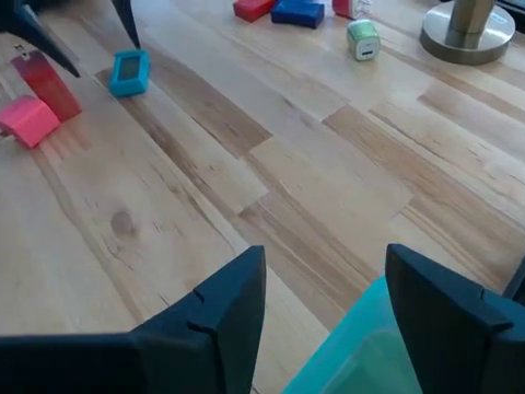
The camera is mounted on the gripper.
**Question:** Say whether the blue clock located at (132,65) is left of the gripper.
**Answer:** yes

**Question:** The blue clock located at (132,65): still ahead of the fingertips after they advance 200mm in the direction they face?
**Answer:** yes

